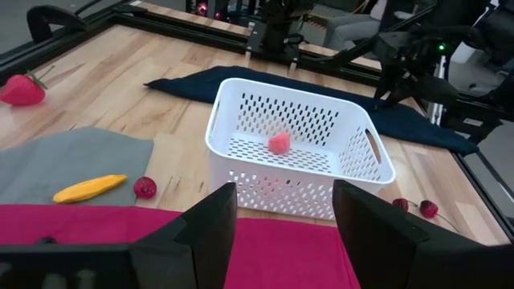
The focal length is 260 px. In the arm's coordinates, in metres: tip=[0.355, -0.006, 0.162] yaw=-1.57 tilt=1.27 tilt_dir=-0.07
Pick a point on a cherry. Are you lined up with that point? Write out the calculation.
Cherry: pixel (144, 187)
Spot straight below the gripper: below the image
Offset right in the image ~ -0.102 m
Offset up in the image ~ 0.116 m
Image right, in the arm's axes = (cos(yaw), sin(yaw)) = (cos(-1.57), sin(-1.57)) = (0.001, -1.000)
Image up, in the arm's axes = (-sin(yaw), cos(yaw)) = (1.000, 0.001)
Move = offset right * image right + offset up * image up = -0.102 * (0.001, -1.000) + 0.116 * (1.000, 0.001) = (0.116, 0.102) m
Goal = tip + move = (0.355, -0.006) + (0.116, 0.102) = (0.471, 0.096) m
Distance to move = sqrt(0.116**2 + 0.102**2) = 0.154 m
Lined up (within 0.02 m)? 0.154 >= 0.02, so no
